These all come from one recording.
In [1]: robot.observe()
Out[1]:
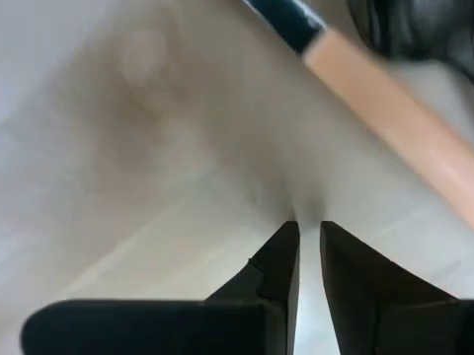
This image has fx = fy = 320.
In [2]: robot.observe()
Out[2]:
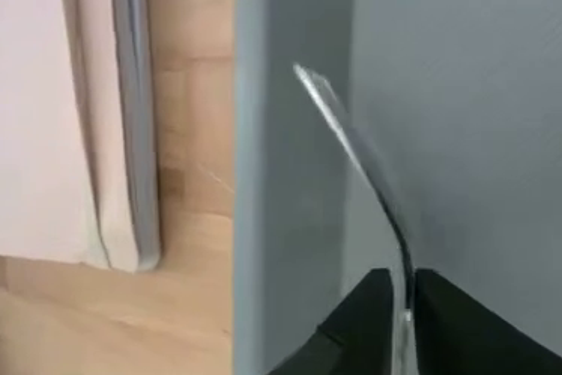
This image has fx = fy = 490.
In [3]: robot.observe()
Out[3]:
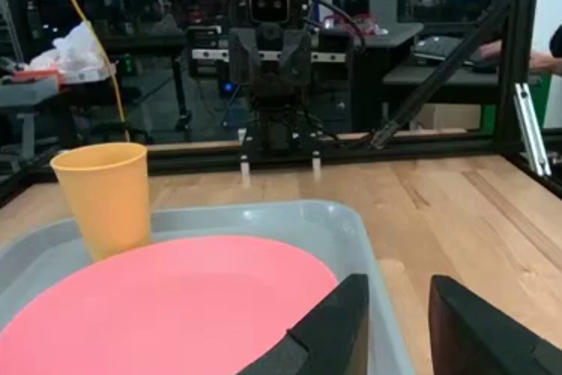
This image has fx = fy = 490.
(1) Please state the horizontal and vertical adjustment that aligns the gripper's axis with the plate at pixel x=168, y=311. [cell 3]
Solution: left: 6.5 in / down: 6.3 in
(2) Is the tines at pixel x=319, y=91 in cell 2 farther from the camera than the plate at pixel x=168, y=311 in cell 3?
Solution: nope
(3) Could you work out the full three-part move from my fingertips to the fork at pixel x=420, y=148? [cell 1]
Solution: right: 1.2 in / up: 1.3 in / back: 0.3 in
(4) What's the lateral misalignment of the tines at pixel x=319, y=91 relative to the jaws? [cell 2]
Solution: left: 0.7 in
